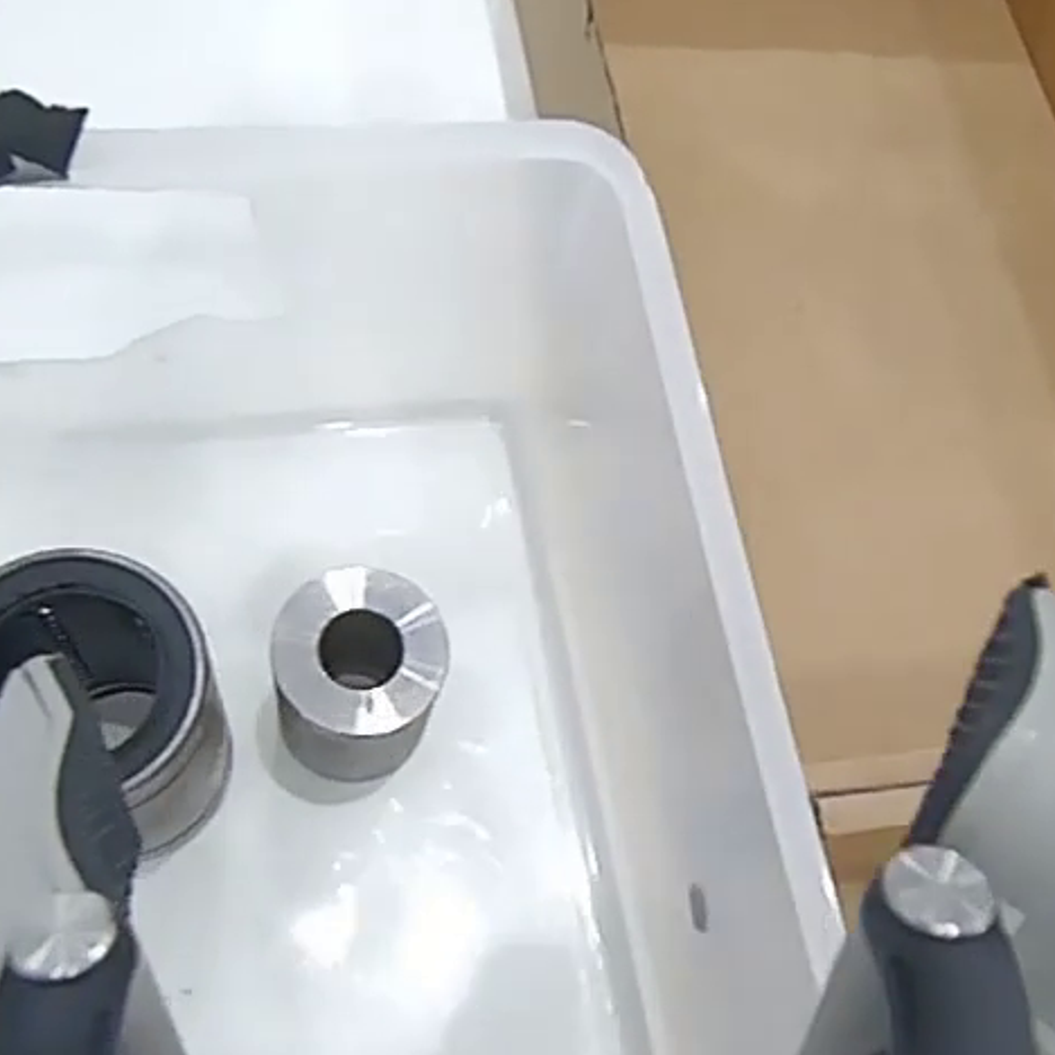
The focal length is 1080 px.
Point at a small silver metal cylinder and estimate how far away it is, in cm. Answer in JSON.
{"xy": [359, 643], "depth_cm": 23.8}
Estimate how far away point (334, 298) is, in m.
0.257
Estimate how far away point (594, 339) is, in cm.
25.1
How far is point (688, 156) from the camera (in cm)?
35.7
